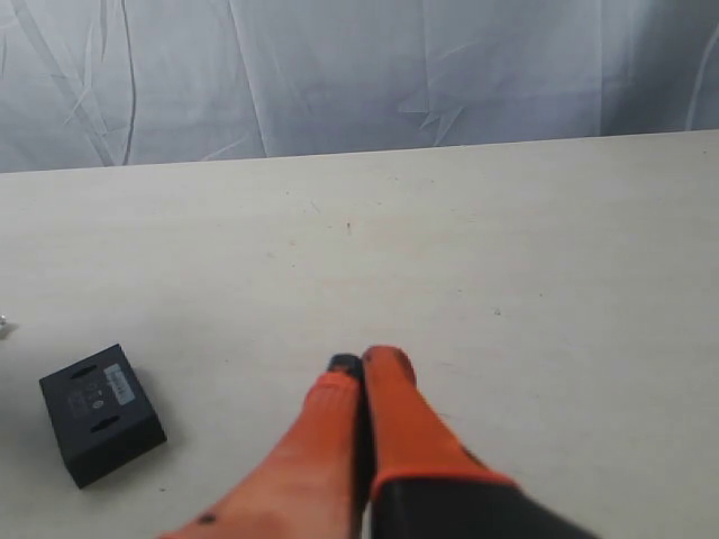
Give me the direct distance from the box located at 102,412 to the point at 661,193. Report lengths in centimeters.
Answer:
50.7 centimeters
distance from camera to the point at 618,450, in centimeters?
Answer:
30.4 centimeters
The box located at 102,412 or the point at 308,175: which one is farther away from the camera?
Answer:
the point at 308,175
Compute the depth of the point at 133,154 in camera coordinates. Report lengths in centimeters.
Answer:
88.6 centimeters
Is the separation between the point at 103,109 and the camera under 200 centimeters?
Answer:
yes
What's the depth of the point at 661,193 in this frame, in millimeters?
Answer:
533 millimeters
